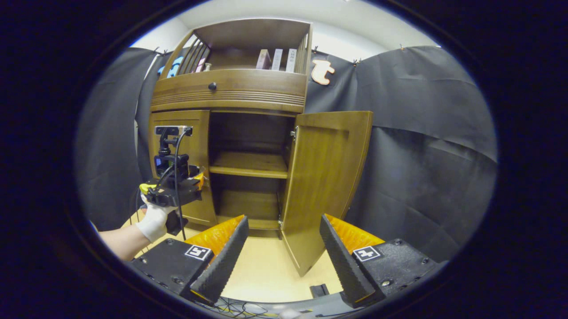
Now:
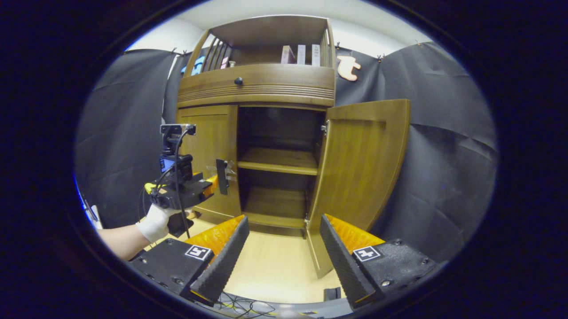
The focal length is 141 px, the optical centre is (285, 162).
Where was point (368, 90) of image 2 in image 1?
[339, 94]
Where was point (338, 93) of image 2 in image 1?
[309, 98]
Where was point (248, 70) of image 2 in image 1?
[222, 75]
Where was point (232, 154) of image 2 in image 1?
[204, 159]
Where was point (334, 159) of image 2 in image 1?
[303, 164]
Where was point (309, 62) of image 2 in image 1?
[283, 67]
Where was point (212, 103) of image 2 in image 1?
[185, 108]
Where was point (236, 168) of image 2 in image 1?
[208, 173]
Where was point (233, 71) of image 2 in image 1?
[208, 76]
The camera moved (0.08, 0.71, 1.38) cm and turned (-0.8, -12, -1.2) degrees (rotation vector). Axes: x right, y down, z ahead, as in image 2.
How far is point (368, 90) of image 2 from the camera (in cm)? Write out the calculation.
Same point in image 1: (339, 94)
Lens distortion: too large to triangulate
Estimated depth ≈ 91.2 cm
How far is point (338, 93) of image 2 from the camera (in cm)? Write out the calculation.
Same point in image 1: (309, 98)
Lens distortion: too large to triangulate
Estimated depth ≈ 93.7 cm
